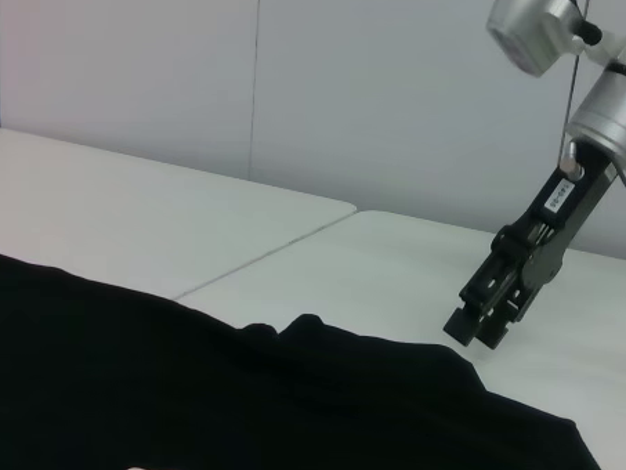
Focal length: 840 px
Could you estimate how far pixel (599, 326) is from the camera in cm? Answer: Roughly 66.6 cm.
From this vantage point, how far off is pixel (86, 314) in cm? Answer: Roughly 58.9 cm.
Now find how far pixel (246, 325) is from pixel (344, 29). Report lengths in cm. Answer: Roughly 44.1 cm.
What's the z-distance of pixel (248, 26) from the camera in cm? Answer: Roughly 97.4 cm.
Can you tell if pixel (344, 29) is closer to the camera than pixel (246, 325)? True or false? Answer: False.
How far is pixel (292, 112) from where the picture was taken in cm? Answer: Roughly 97.7 cm.
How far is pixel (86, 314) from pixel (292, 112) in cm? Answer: Roughly 45.5 cm.
